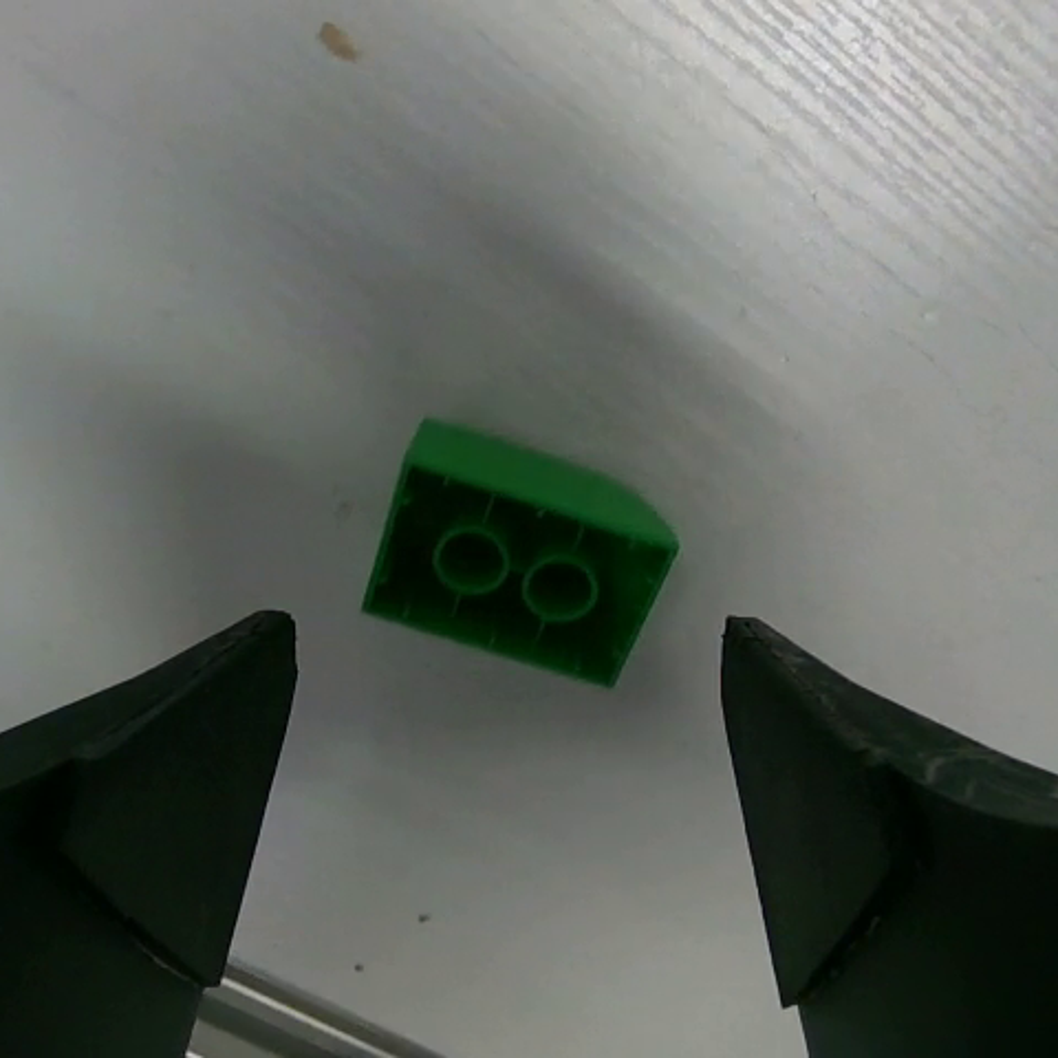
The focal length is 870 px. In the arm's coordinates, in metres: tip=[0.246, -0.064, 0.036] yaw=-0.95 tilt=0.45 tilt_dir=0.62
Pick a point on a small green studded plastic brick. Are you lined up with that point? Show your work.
Small green studded plastic brick: at (523, 556)
Where the gripper would land: (504, 621)
Offset right in the image ≈ 0.003 m
Offset up in the image ≈ 0.011 m
Image right, in the arm's axes = (cos(yaw), sin(yaw)) = (cos(-0.95), sin(-0.95)) = (0.582, -0.813)
Image up, in the arm's axes = (-sin(yaw), cos(yaw)) = (0.813, 0.582)
Move = offset right * image right + offset up * image up = 0.003 * (0.582, -0.813) + 0.011 * (0.813, 0.582) = (0.011, 0.004) m
Goal = tip + move = (0.246, -0.064) + (0.011, 0.004) = (0.257, -0.060) m
Distance to move = sqrt(0.011^2 + 0.004^2) = 0.012 m
Lined up (within 0.02 m)? 0.012 < 0.02, so yes
